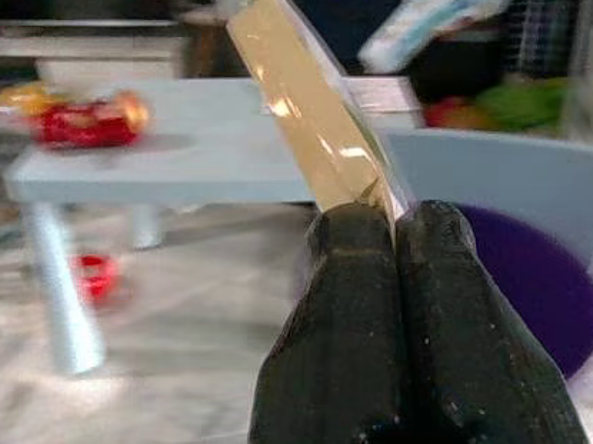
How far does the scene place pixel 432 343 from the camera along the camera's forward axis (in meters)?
0.06

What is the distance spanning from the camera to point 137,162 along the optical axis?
3.289 feet

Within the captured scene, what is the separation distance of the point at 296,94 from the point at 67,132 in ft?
3.21

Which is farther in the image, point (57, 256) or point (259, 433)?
point (57, 256)

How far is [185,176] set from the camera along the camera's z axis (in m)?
0.95

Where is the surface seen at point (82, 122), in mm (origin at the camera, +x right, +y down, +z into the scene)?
(-366, -172, 1016)

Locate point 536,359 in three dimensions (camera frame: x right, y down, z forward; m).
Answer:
(0.027, 0.015, 0.063)

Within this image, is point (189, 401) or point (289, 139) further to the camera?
point (189, 401)

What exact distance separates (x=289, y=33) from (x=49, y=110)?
1.01 m

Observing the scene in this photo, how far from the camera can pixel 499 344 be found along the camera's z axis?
0.06 metres

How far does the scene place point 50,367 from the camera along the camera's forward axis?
122.6cm

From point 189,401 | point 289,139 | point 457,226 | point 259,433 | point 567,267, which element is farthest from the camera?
point 189,401

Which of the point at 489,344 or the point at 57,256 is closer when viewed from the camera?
the point at 489,344

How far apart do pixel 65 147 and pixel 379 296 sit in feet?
3.48

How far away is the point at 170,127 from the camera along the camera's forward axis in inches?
43.80

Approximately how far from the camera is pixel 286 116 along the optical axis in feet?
0.43

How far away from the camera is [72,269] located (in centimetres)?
109.6

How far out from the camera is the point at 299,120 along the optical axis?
0.13m

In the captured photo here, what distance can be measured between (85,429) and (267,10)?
1112 mm

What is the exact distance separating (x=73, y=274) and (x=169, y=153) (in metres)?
0.30

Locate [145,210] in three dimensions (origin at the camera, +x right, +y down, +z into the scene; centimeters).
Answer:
(-38.1, -3.0, 150.4)

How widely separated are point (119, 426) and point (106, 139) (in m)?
0.52

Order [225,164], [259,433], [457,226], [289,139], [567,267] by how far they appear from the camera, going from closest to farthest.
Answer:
[259,433], [457,226], [289,139], [567,267], [225,164]
